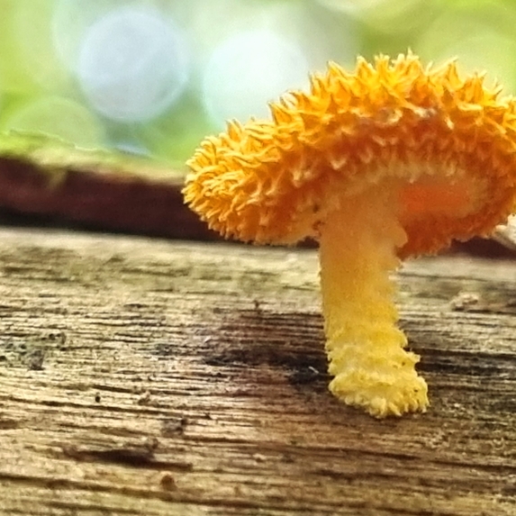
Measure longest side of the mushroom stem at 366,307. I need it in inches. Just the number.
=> 0.5
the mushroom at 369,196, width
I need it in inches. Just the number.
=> 0.8
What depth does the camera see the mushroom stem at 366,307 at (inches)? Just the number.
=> 2.9
